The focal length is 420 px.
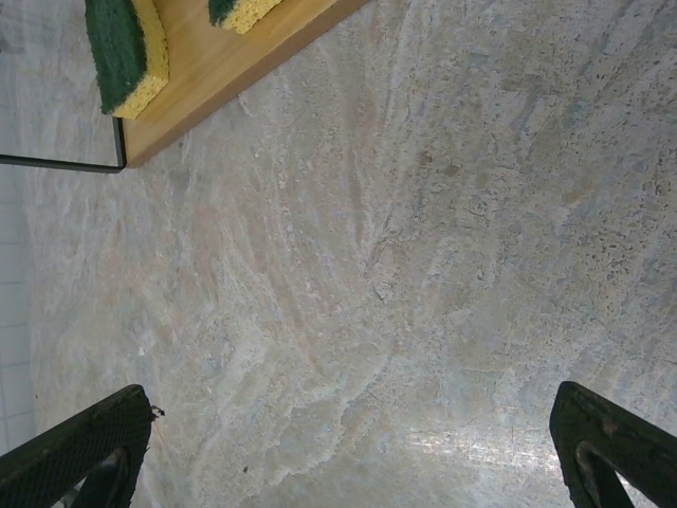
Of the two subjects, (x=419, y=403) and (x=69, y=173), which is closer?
(x=419, y=403)

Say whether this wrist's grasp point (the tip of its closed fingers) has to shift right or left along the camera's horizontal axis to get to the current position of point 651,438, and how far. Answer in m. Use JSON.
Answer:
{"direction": "right", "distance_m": 0.047}

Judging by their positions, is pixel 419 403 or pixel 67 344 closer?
pixel 419 403

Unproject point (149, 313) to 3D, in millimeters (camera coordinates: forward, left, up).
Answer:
(352, 165, -51)

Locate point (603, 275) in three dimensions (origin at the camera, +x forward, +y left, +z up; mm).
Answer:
(133, -85, -7)

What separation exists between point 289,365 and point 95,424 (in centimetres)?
16.5

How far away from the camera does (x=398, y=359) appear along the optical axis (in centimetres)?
18.7

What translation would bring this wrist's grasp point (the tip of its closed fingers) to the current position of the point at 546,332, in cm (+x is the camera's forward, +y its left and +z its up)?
(5.1, -7.0, 0.7)

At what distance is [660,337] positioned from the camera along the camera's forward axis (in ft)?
0.407

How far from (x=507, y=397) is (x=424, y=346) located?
0.038 metres

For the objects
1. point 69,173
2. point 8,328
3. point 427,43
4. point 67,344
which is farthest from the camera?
point 8,328

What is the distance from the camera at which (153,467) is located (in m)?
0.364

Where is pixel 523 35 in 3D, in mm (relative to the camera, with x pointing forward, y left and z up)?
(146, -64, 78)

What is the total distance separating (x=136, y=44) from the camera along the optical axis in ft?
0.887

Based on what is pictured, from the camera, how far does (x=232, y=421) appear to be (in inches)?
10.94

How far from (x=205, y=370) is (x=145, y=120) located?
0.194m

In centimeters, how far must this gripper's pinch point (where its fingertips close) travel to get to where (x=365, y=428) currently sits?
11.9

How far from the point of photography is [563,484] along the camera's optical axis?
0.473 ft

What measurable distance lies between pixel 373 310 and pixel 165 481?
28.1cm

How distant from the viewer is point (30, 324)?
2.064ft

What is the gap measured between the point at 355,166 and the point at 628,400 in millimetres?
140

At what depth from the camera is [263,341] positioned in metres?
0.251

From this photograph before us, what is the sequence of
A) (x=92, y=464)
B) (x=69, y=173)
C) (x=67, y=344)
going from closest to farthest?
(x=92, y=464), (x=69, y=173), (x=67, y=344)

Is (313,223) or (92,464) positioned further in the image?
(313,223)

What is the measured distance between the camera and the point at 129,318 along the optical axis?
0.382 metres

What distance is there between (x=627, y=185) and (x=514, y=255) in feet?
0.136

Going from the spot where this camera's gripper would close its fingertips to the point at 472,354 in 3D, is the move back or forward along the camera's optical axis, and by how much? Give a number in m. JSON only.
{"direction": "forward", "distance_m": 0.069}
